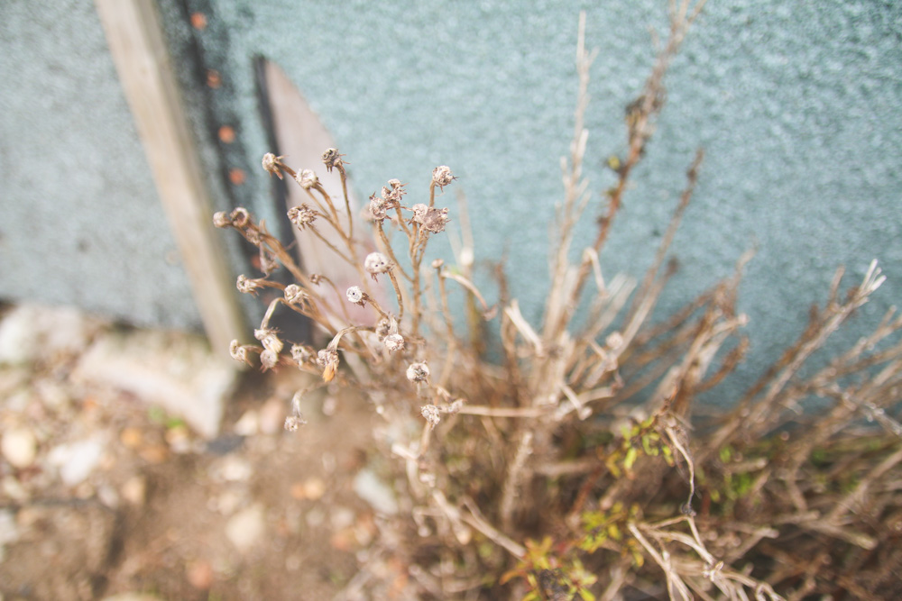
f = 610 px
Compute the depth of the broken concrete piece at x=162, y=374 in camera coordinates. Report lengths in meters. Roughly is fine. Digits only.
0.76
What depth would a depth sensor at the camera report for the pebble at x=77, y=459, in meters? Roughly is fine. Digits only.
0.73
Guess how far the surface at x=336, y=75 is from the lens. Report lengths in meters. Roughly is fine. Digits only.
0.57
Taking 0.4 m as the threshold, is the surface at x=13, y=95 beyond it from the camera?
Yes.
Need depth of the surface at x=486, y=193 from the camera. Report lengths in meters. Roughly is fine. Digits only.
0.62
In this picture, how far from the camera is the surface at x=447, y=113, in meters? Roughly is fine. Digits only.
0.57
